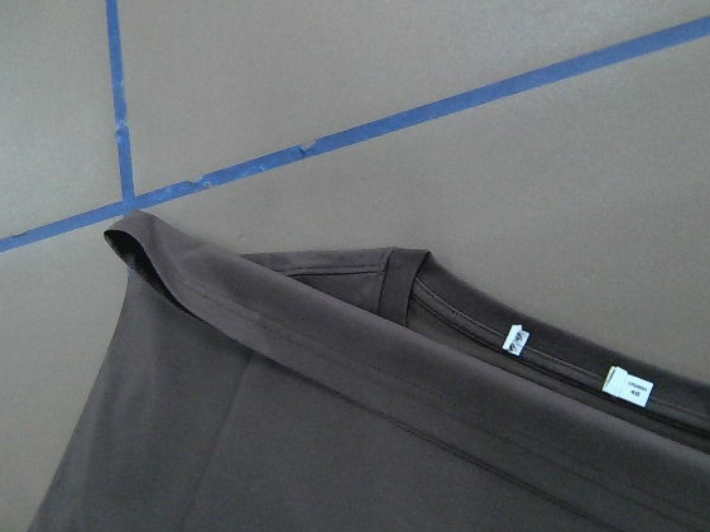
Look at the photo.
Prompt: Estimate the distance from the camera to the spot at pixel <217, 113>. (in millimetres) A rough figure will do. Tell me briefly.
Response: I'd say 379 millimetres.

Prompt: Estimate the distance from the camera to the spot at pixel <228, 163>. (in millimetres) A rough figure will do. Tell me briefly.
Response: I'd say 369 millimetres.

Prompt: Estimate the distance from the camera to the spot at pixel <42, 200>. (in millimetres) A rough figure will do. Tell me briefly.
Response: I'd say 411 millimetres.

